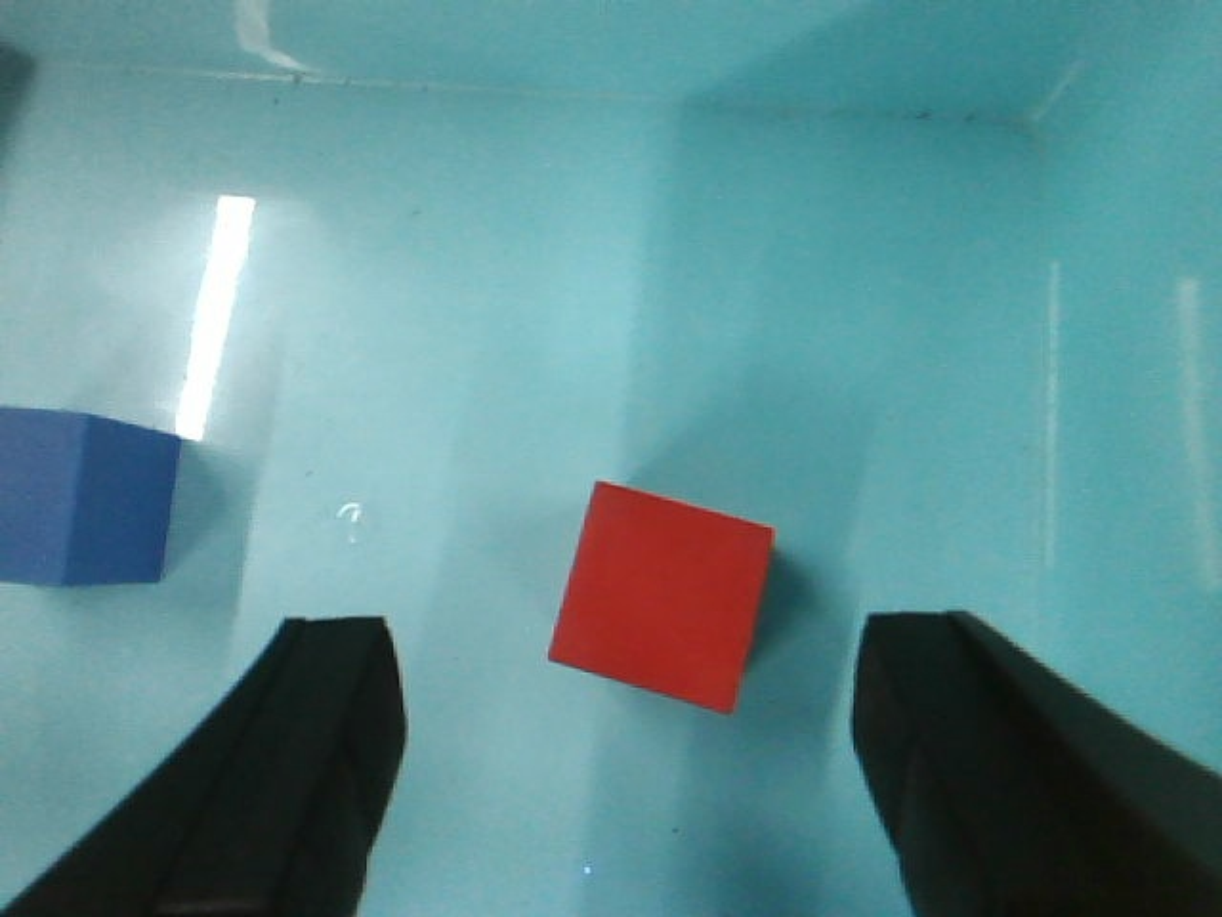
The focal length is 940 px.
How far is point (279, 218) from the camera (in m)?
0.24
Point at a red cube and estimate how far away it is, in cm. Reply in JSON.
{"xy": [663, 595], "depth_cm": 17.7}
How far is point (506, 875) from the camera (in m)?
0.21
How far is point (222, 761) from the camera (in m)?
0.09
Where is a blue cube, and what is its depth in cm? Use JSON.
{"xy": [83, 497], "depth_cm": 19.2}
